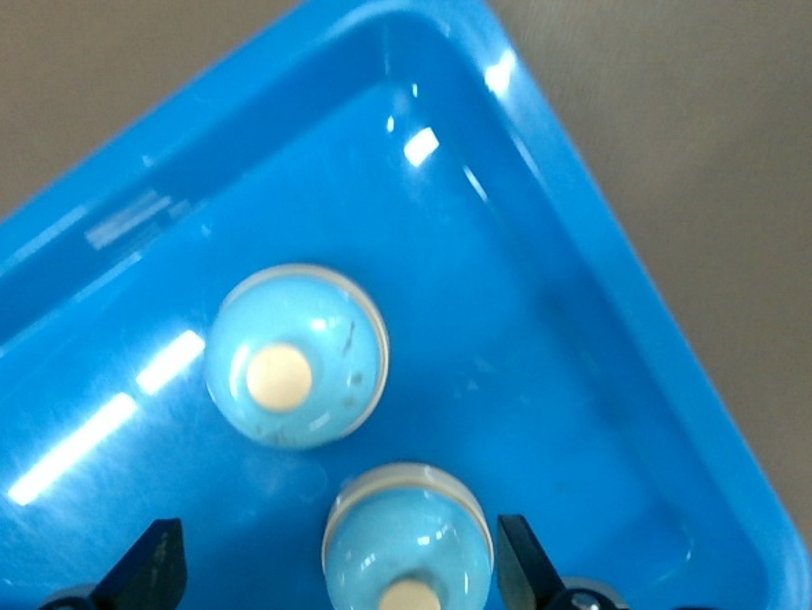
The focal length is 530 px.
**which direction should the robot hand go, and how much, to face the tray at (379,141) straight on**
It needs 1.3 centimetres to the right and 12.5 centimetres up.

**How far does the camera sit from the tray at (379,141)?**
About 19.1 centimetres.

